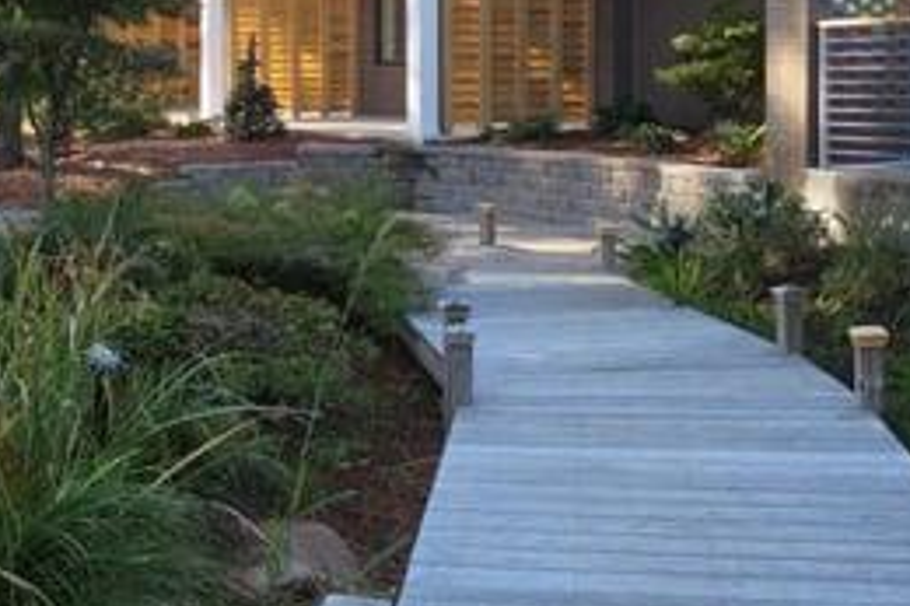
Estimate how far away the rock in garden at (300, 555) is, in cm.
416.2
